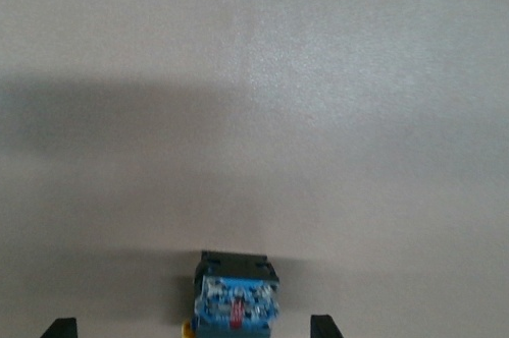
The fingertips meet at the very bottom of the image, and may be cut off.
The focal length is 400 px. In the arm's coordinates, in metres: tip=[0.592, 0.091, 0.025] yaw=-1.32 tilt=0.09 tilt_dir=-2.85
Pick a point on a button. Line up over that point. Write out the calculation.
Button: at (235, 325)
Where the gripper would land: (195, 317)
Gap right in the picture: about 0.016 m
Gap up in the picture: about -0.004 m
Picture right, in the arm's axes = (cos(yaw), sin(yaw)) = (cos(-1.32), sin(-1.32)) = (0.248, -0.969)
Picture up, in the arm's axes = (-sin(yaw), cos(yaw)) = (0.969, 0.248)
Move = gap right * picture right + gap up * picture up = 0.016 * (0.248, -0.969) + (-0.004) * (0.969, 0.248) = (0.000, -0.016) m
Target = tip + move = (0.592, 0.091) + (0.000, -0.016) = (0.592, 0.075) m
Distance to move = sqrt(0.000^2 + (-0.016)^2) = 0.016 m
Lined up to begin with (within 0.02 m)? 0.016 < 0.02, so yes
